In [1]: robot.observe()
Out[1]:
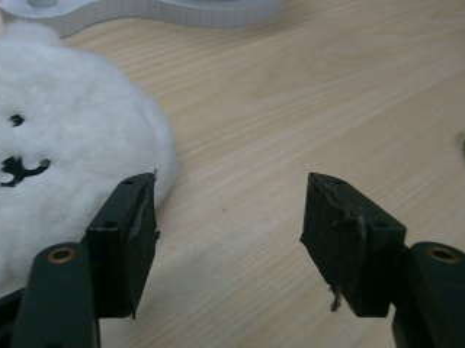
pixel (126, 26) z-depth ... 0.23 m
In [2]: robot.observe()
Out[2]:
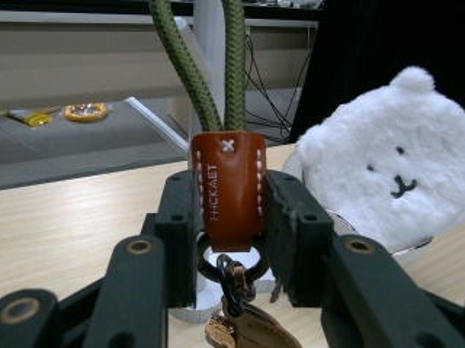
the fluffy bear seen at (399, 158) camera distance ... 0.26 m
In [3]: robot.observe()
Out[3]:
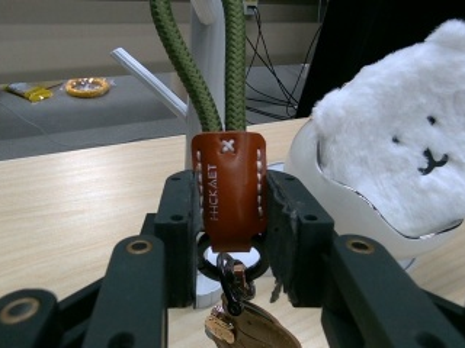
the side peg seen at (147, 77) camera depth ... 0.16 m
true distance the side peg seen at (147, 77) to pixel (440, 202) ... 0.21 m
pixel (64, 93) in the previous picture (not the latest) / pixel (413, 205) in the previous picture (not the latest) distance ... 1.43 m
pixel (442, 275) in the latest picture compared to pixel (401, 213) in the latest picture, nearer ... Pixel (401, 213) in the latest picture
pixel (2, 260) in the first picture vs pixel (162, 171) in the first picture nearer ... Pixel (2, 260) in the first picture
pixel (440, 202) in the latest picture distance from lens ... 0.23 m
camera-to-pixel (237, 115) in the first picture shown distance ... 0.19 m
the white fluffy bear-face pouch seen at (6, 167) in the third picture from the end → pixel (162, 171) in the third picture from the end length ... 0.06 m
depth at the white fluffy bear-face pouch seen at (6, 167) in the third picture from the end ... 0.12 m
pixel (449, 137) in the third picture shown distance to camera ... 0.23 m
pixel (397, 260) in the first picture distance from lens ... 0.07 m
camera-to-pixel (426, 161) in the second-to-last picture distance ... 0.26 m
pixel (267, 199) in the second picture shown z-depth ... 0.10 m
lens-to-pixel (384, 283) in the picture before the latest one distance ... 0.06 m
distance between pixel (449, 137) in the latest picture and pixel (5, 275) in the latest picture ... 0.33 m
